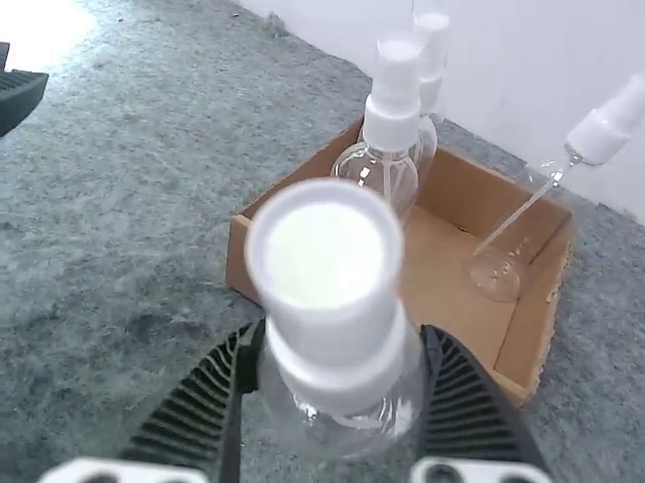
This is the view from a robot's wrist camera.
Q: Guess how far the surface at column 160, row 404 is from the lens.
A) 19 centimetres
B) 9 centimetres
A: B) 9 centimetres
Q: Distance from camera: which is greater, the surface at column 240, row 108 or the surface at column 98, row 304?
A) the surface at column 240, row 108
B) the surface at column 98, row 304
A: A) the surface at column 240, row 108
Q: What's the distance from my viewpoint to the surface at column 48, row 329?
A) 51 centimetres
B) 6 centimetres
C) 12 centimetres
D) 25 centimetres
A: D) 25 centimetres
Q: which is nearer, the surface at column 95, row 50 or the surface at column 468, row 381
A) the surface at column 95, row 50
B) the surface at column 468, row 381
A: B) the surface at column 468, row 381
Q: Estimate the camera's range to the surface at column 66, row 314.
A) 26 centimetres
B) 14 centimetres
A: A) 26 centimetres
